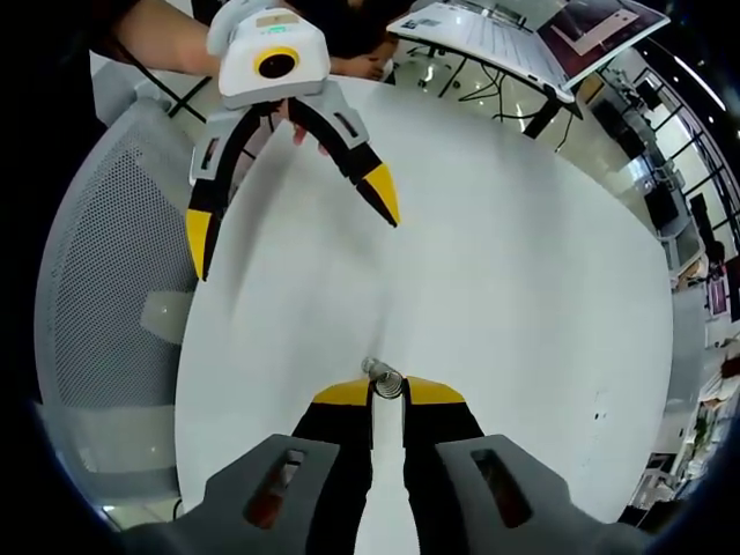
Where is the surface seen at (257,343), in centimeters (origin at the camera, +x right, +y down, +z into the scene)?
(-11.5, 6.5, 20.3)

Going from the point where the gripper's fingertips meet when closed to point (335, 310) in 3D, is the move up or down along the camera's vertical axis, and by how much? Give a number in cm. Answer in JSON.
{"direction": "up", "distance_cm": 2.8}

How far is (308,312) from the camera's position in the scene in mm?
219

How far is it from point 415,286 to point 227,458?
0.900 feet

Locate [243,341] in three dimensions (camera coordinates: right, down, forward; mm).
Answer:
(-130, 64, 201)

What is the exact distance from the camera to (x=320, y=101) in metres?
0.153

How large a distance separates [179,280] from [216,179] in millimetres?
190

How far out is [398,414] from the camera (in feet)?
0.668

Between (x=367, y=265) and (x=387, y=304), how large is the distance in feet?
0.142

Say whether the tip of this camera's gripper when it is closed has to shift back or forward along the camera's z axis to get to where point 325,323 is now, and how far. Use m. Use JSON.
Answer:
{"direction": "forward", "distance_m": 0.093}

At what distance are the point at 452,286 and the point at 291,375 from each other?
18.1 centimetres

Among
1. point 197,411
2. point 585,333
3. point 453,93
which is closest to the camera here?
point 197,411

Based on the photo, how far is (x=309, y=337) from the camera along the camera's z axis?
0.213m

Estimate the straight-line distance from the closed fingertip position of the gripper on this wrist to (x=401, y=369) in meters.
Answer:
0.096

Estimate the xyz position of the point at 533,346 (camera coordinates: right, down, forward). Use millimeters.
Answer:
(182, 86, 242)

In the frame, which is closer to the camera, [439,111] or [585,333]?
[585,333]

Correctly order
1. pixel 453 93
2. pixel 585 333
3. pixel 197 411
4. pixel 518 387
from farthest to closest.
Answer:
pixel 453 93 > pixel 585 333 > pixel 518 387 > pixel 197 411

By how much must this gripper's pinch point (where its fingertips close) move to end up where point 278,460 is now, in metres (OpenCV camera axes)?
(-0.031, -0.013, -0.079)

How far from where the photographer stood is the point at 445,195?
0.911 feet

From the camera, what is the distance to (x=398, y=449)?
193 millimetres

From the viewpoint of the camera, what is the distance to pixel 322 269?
232mm

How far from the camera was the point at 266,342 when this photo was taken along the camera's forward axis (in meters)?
0.205

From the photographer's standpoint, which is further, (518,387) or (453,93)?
(453,93)

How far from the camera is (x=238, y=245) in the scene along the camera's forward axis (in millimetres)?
225

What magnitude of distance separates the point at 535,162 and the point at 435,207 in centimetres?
24.9

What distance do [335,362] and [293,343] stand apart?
4.3 centimetres
